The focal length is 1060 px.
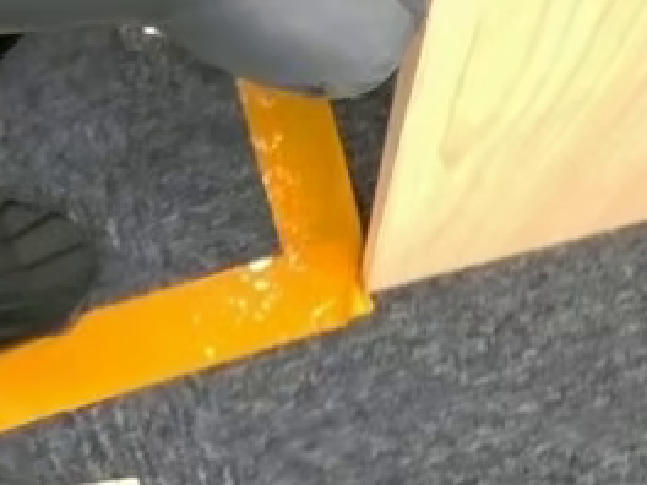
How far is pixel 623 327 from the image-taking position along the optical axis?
748 millimetres

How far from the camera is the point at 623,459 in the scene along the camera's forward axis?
724 millimetres

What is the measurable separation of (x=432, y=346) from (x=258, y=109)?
8.28 inches

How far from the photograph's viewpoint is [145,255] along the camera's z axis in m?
0.753

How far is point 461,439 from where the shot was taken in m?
0.726

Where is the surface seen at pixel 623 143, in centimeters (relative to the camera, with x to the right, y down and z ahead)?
(15.8, -5.2, 54.9)

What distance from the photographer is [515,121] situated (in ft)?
1.535

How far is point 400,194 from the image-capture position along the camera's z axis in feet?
1.762

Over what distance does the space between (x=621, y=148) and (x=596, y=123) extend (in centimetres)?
6.3

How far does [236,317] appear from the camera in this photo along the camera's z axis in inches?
29.28

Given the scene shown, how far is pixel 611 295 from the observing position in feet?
2.473

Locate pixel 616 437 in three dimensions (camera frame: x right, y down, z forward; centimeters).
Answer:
(21.0, 13.9, 72.8)

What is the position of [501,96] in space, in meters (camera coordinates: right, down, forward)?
(0.074, -0.059, 0.437)

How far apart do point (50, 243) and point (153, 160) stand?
93 mm

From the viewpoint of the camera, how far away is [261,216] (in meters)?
0.762
